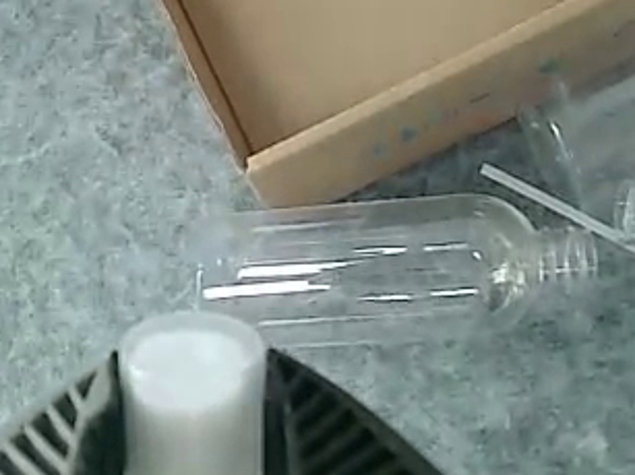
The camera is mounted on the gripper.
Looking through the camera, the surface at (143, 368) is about 12.5 centimeters away.
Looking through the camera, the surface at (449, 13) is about 34.8 centimeters away.
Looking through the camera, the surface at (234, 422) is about 12.5 centimeters away.
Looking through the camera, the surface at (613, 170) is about 28.7 centimeters away.
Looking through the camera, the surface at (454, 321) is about 28.7 centimeters away.
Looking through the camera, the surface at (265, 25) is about 36.5 centimeters away.
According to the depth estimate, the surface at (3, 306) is 35.1 centimeters from the camera.
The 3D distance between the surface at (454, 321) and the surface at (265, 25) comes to 14.6 centimeters.
